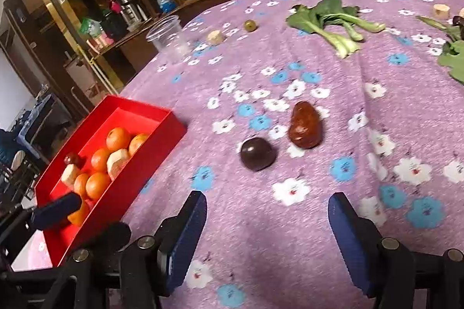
**Question:** Determine the physical width of the dark round plum. Tell me briefly.
**Answer:** Around 2.8 cm, I'd say.

**Question:** I'd like the distance from the camera to the dark round plum. Tell me briefly.
**Answer:** Estimated at 18.1 cm.

**Question:** Is it the wrinkled red date or the bok choy that's closer to the camera? Tell me briefly.
**Answer:** The wrinkled red date is nearer the lens.

